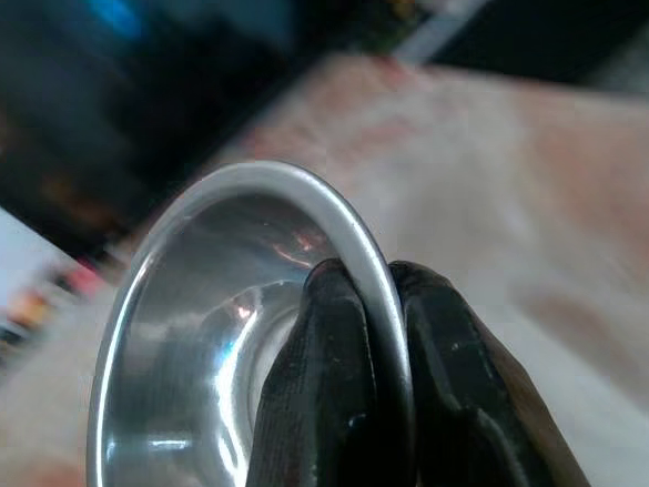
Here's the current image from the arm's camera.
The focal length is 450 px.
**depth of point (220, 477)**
5.4 in

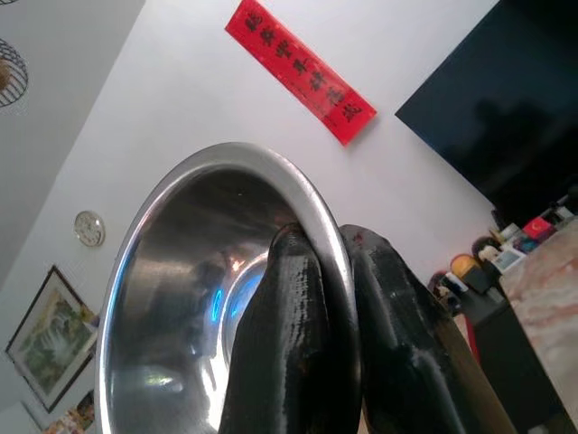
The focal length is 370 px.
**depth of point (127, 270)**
6.0 in

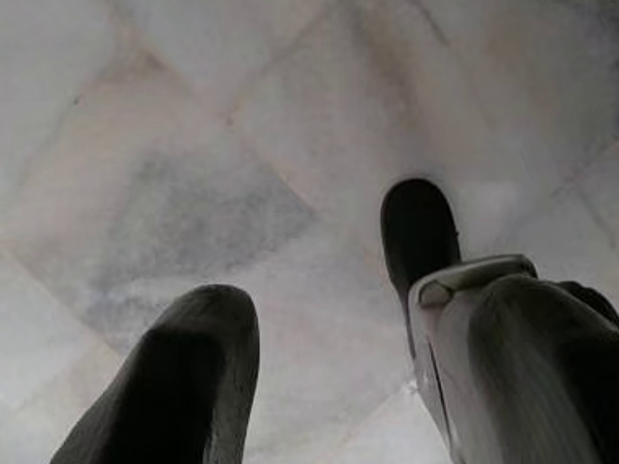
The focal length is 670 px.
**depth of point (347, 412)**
26.7 in

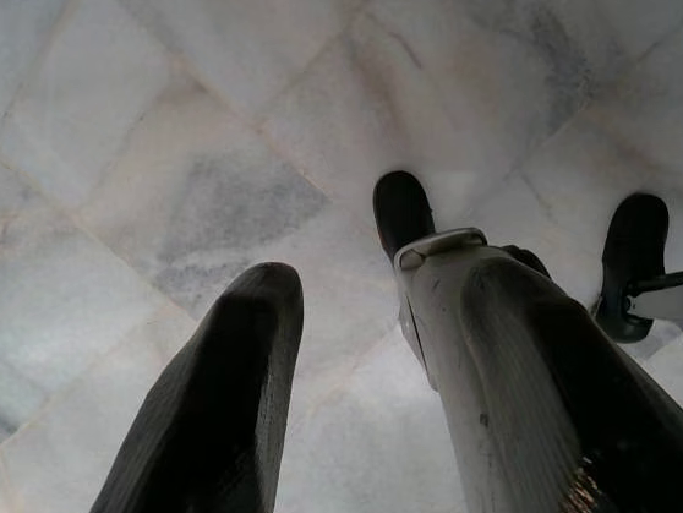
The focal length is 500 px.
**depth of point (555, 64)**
24.3 in

